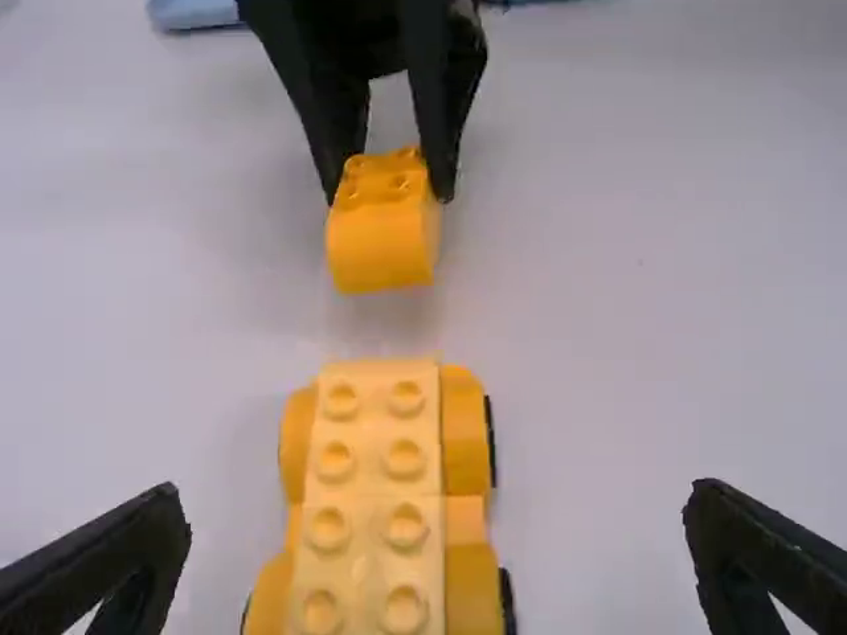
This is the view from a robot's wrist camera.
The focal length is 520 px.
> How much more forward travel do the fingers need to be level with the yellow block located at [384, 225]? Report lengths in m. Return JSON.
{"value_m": 0.081}
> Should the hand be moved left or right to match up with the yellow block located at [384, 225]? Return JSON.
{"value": "left"}
